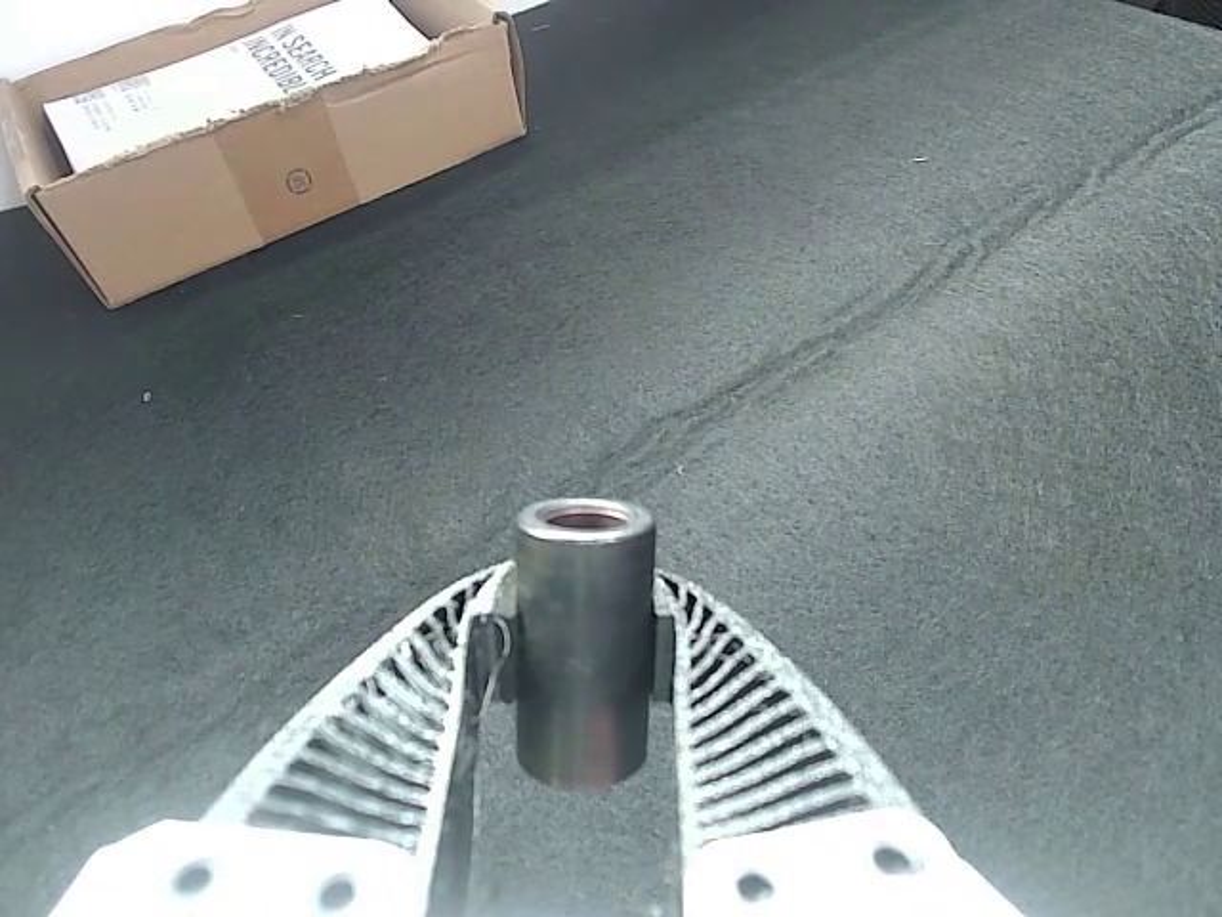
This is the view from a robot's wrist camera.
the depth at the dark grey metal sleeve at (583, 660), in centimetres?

11.6 centimetres

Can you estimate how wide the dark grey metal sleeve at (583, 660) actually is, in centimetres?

2.0 centimetres

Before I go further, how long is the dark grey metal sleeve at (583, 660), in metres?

0.039 metres

